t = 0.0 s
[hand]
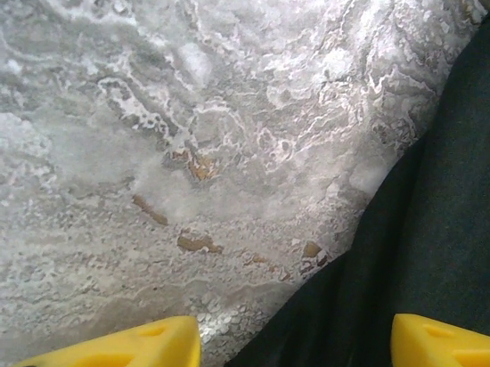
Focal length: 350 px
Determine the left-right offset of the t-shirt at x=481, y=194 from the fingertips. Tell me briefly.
5.4 cm to the right, more or less.
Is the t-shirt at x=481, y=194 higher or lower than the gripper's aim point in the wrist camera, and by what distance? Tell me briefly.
Moving 3.0 cm up aligns it.
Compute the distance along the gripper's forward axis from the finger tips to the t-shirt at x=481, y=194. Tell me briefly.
I'd say 2.4 cm.
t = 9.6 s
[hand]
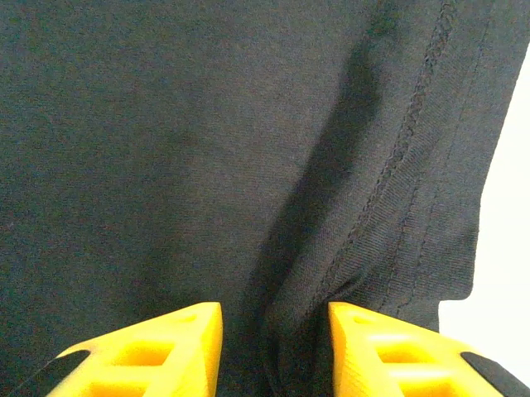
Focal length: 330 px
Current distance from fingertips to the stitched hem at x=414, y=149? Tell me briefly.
roughly 6.6 cm
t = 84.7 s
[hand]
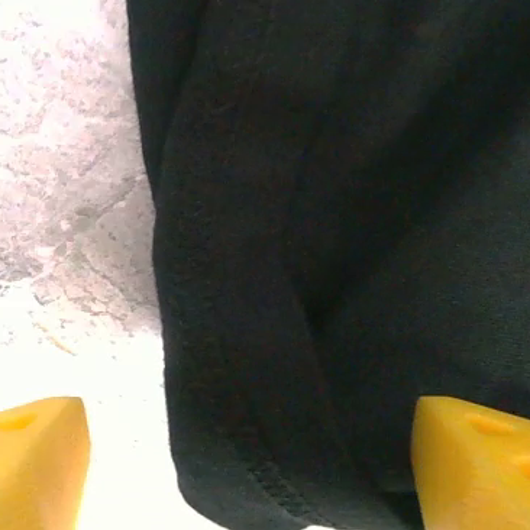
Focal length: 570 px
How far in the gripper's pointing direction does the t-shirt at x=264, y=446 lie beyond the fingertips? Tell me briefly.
About 0.6 cm along the axis.
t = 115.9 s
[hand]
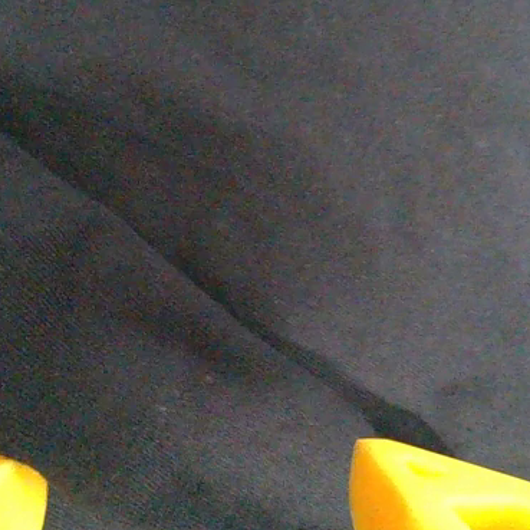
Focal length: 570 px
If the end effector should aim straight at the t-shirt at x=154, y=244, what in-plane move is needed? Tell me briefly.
Adjust 0.8 cm to the left and 2.8 cm up.
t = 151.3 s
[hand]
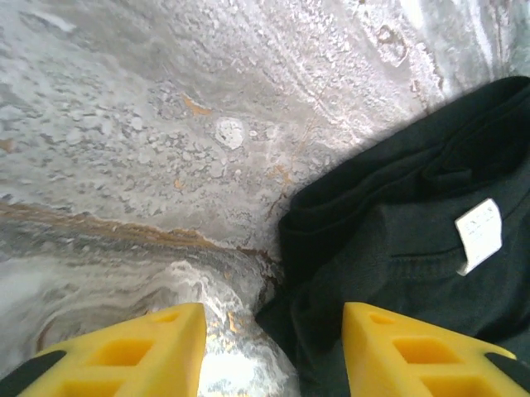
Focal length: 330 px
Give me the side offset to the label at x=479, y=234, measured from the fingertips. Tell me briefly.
Best guess: 8.8 cm to the right.
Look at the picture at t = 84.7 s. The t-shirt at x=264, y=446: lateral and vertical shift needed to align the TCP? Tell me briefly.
Correction is 0.3 cm to the right and 1.0 cm down.
